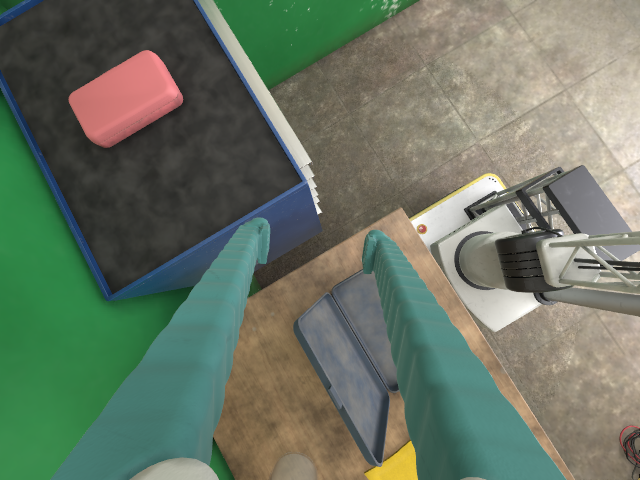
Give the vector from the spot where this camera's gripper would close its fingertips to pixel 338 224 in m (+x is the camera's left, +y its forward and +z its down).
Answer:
(-0.110, 1.166, -0.094)

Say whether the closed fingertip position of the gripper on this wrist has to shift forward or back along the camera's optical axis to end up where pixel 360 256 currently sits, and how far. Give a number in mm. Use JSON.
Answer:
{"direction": "forward", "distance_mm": 273}

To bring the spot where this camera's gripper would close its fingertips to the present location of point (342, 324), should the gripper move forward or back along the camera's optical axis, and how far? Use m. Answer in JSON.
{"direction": "forward", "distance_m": 0.237}

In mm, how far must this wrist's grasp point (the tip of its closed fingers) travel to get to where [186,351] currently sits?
230

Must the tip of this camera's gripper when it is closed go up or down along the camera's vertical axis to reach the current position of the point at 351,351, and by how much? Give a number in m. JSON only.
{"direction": "down", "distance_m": 0.222}

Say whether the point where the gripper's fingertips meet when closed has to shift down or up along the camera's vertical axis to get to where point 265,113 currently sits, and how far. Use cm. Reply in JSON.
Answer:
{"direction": "up", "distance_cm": 26.1}

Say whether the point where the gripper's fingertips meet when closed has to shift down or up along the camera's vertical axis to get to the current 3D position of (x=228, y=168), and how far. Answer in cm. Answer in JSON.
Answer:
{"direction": "up", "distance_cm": 15.1}

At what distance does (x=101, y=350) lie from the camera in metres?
0.447

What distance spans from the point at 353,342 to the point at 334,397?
0.552ft

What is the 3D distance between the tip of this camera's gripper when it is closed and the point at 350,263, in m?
0.287

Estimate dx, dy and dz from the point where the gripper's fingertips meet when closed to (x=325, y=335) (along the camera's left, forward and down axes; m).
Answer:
(-0.014, 0.171, 0.171)

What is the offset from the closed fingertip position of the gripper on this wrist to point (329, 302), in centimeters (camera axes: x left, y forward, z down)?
(-2.4, 24.2, 12.7)

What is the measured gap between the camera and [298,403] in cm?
55.8

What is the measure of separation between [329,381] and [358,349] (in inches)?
6.42

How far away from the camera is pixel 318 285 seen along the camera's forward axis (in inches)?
22.66

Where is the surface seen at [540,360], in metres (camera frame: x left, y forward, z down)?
(-1.172, 1.364, 0.641)

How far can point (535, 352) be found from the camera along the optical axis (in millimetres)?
1368

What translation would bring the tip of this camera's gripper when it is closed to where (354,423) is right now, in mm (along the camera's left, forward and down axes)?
(-55, 77, 266)

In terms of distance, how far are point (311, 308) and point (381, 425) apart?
0.794ft

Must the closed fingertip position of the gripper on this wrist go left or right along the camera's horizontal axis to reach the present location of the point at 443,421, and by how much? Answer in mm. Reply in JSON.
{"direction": "right", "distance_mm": 36}
